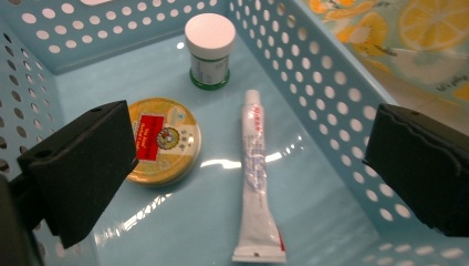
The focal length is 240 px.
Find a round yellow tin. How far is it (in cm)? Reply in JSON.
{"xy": [166, 142], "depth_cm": 18.1}
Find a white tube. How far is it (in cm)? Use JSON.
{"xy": [254, 177], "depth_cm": 17.3}
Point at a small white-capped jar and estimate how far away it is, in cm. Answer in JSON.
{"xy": [210, 50], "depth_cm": 18.5}
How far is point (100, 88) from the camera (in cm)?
22.8
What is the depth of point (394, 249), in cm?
14.9
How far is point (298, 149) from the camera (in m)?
0.209
